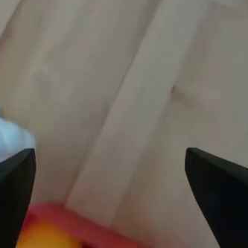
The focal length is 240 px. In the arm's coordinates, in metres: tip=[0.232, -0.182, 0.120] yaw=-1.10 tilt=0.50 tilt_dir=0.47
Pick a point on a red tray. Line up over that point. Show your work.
Red tray: pixel (75, 229)
Going straight down, the gripper lands at: (102, 154)
Gap right in the image ≈ -0.022 m
Gap up in the image ≈ -0.054 m
Image right, in the arm's axes = (cos(yaw), sin(yaw)) = (cos(-1.10), sin(-1.10)) = (0.454, -0.891)
Image up, in the arm's axes = (-sin(yaw), cos(yaw)) = (0.891, 0.454)
Move = gap right × image right + gap up × image up = -0.022 × (0.454, -0.891) + (-0.054) × (0.891, 0.454) = (-0.058, -0.005) m
Goal = tip + move = (0.232, -0.182) + (-0.058, -0.005) = (0.174, -0.187) m
Distance to move = √((-0.058)² + (-0.005)²) = 0.058 m
Already lined up (within 0.02 m)? 0.058 ≥ 0.02, so no
